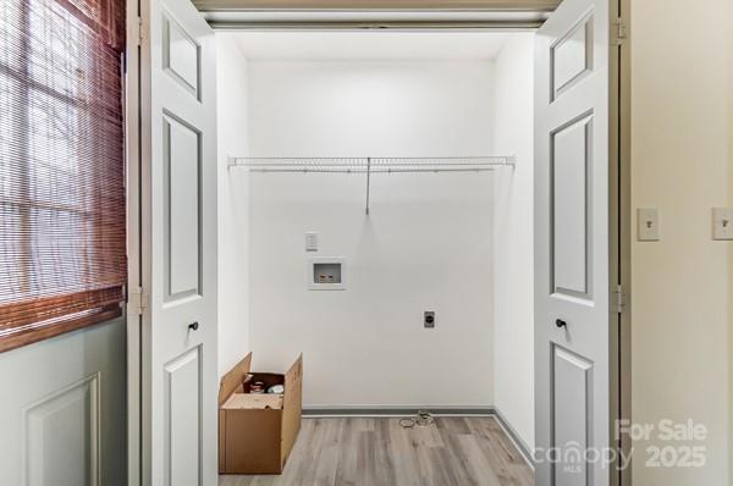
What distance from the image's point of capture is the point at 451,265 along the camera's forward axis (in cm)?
314

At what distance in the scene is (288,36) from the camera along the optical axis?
2764 mm

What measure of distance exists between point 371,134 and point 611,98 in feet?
6.69

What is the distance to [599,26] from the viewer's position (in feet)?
4.20

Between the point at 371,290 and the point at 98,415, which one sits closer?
the point at 98,415

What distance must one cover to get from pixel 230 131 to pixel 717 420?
2751 millimetres

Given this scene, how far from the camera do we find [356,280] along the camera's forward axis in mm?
3129

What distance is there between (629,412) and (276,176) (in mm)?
2547

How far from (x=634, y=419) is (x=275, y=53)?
2.92 m

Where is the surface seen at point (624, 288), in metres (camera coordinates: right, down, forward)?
(0.75, 0.13, 1.24)

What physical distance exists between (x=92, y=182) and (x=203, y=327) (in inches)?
24.9

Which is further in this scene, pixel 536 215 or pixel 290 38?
pixel 290 38

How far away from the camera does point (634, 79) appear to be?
136cm

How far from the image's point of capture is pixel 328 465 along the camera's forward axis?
242 cm

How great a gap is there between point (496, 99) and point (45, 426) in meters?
3.04

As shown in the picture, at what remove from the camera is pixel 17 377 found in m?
1.00

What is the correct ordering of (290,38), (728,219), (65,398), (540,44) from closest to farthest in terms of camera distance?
(65,398)
(728,219)
(540,44)
(290,38)

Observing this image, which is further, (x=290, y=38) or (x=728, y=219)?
(x=290, y=38)

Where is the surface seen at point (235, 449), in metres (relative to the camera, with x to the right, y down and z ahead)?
(-0.72, 1.13, 2.32)

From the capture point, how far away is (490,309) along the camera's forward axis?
313 cm

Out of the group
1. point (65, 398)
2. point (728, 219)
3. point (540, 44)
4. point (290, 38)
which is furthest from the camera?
point (290, 38)

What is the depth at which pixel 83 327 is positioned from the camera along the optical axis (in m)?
1.22

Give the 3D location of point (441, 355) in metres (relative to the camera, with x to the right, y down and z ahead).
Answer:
(0.55, 0.83, 3.13)
